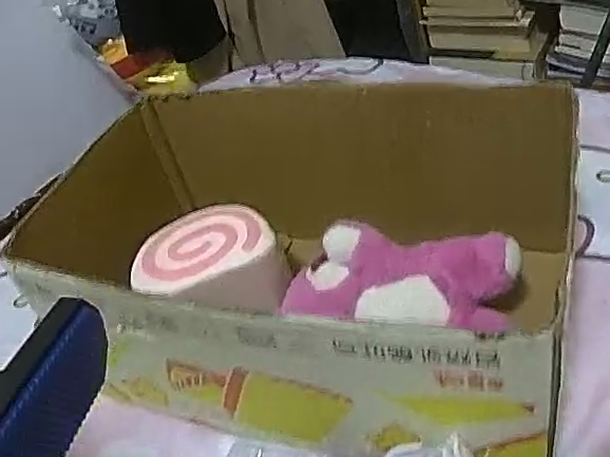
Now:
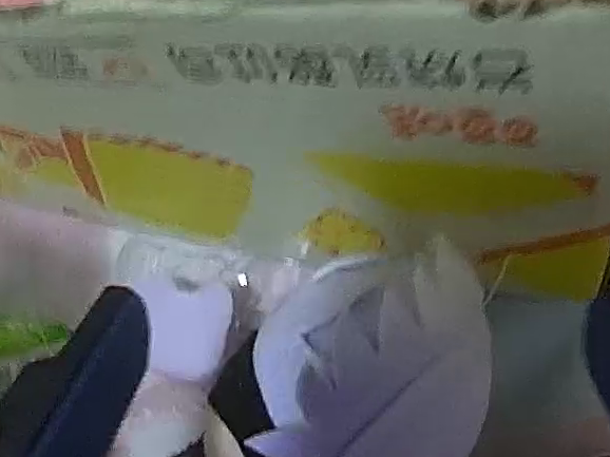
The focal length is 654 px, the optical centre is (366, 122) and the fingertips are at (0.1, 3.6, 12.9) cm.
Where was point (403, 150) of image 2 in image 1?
[438, 391]
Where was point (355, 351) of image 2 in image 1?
out of view
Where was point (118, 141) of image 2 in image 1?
[273, 379]
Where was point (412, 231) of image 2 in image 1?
[438, 433]
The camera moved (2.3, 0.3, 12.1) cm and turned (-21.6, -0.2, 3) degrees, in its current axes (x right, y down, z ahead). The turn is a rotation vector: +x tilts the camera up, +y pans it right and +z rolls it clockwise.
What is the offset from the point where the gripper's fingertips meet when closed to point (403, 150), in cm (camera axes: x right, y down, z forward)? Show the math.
Match in image 1: (438, 391)
Lens distortion: too large to triangulate
Depth by eye ≈ 10.9 cm
Right of the camera = (x - centre x) * depth / focal length = (403 - 366) * 10.9 / 654 = 0.6 cm
Down from the camera = (y - centre y) * depth / focal length = (150 - 122) * 10.9 / 654 = 0.5 cm
Offset = (right, down, depth) - fingertips = (0.6, 0.5, 10.9) - (0.1, 3.6, 12.9) = (0.5, -3.1, -2.0) cm
If I closed now, would that point be between the fingertips? no
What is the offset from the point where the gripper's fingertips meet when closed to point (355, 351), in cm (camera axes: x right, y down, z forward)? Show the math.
Match in image 1: out of view, so can't triangulate
Depth by eye ≈ 10.2 cm
Right of the camera = (x - centre x) * depth / focal length = (355 - 366) * 10.2 / 654 = -0.2 cm
Down from the camera = (y - centre y) * depth / focal length = (351 - 122) * 10.2 / 654 = 3.6 cm
Offset = (right, down, depth) - fingertips = (-0.2, 3.6, 10.2) - (0.1, 3.6, 12.9) = (-0.3, 0.0, -2.7) cm
If I closed now, would that point be between the fingertips? maybe
